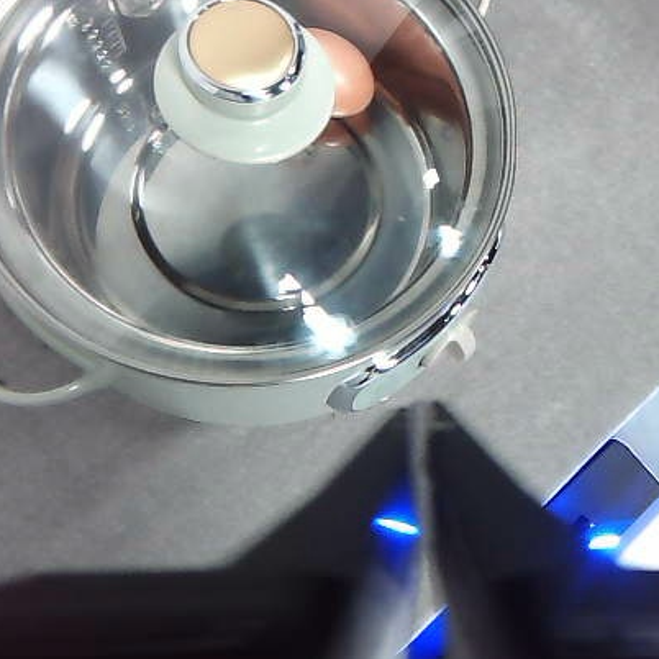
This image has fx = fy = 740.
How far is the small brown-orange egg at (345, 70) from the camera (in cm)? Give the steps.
Physical size ≈ 4.4 cm
Edges: (335, 33), (358, 112)
Size in pixels = √((358 − 335)² + (112 − 33)²) = 82 px
Distance = focal length × physical size / size in pixels = 740 × 4.4 / 82 = 39.7 cm
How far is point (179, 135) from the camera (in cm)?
29.4
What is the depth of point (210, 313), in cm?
41.3
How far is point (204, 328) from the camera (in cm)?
40.4
